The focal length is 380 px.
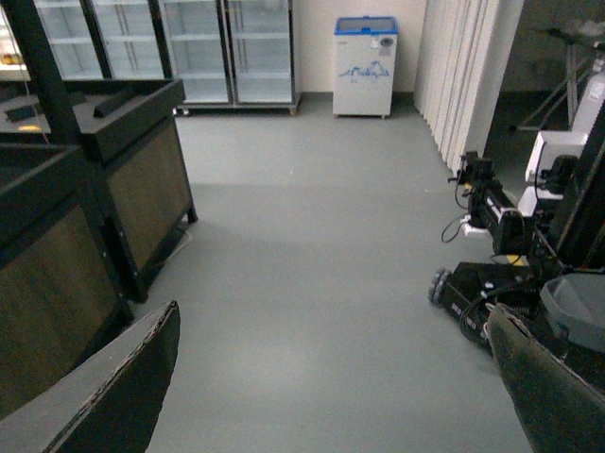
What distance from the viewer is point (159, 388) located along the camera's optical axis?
0.088 metres

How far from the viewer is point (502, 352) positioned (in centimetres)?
9.3

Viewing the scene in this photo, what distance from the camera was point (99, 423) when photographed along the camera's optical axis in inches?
2.66

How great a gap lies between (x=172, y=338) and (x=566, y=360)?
8.9 cm

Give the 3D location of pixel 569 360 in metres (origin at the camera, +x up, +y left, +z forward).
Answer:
(-0.026, -0.054, 0.075)

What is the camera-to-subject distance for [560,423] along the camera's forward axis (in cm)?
7.5

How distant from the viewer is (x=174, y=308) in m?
0.096

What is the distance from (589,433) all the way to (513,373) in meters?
0.020

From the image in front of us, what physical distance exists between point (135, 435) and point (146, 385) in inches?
0.40

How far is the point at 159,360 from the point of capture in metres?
0.087

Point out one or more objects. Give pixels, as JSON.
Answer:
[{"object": "small freezer", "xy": [364, 62]}]

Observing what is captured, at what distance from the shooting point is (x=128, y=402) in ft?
0.249

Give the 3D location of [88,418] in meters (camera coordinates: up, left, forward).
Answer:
(-0.032, 0.037, 0.064)

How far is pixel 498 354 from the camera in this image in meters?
0.095
